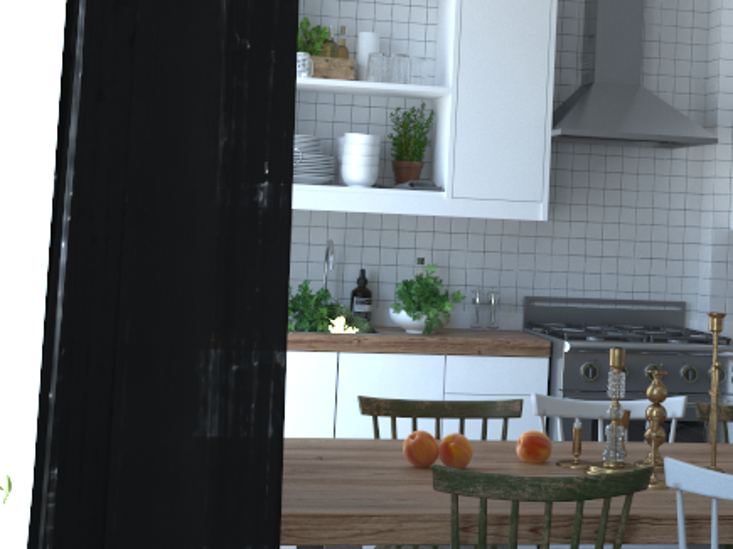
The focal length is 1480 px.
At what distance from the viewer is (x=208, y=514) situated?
0.37 meters

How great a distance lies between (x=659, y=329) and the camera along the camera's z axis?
617cm

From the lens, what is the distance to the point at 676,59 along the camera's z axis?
6.15 metres

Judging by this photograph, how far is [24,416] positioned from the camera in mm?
2331

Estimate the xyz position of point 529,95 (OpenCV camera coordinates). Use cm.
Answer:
(63, -69, 569)

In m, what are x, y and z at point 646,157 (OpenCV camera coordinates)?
(1.18, -0.49, 6.15)

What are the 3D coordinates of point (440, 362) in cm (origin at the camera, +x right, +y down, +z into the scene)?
(28, 33, 556)

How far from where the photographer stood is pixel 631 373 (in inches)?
217

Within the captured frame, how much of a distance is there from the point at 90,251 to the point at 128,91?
3 cm

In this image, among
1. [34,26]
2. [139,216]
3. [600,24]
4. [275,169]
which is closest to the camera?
[139,216]

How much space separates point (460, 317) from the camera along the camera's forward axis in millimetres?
6071

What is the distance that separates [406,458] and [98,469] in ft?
11.1

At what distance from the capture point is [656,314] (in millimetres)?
6165

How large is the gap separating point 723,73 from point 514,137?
1.02m

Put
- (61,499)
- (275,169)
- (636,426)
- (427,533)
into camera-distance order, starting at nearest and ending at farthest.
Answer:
(61,499) → (275,169) → (427,533) → (636,426)

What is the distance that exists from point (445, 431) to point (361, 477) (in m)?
2.12

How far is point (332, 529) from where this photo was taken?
3019 mm

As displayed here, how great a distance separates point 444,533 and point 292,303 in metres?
2.65

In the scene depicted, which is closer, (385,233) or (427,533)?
(427,533)

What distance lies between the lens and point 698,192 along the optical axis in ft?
20.3

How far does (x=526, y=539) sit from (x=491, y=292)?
2.96 metres

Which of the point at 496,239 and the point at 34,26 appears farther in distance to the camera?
the point at 496,239
